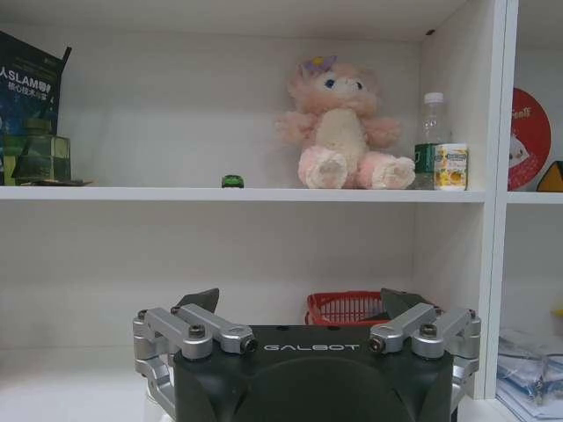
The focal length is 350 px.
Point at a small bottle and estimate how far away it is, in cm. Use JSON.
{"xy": [433, 134], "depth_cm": 62.7}
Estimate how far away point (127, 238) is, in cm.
73.6
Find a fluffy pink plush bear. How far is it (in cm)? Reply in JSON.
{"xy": [335, 125], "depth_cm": 63.7}
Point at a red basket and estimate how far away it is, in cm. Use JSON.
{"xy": [345, 308], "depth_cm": 77.7}
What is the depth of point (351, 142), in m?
0.627
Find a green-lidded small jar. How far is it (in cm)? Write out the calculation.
Pixel: (46, 160)
Edges: (34, 117), (37, 179)
Apparent size = sqrt((37 - 34)**2 + (179 - 117)**2) = 62 px
Actual size ~ 10.6 cm
Depth = focal length * actual size / apparent size = 350 * 10.6 / 62 = 59.8 cm
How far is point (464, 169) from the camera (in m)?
0.581
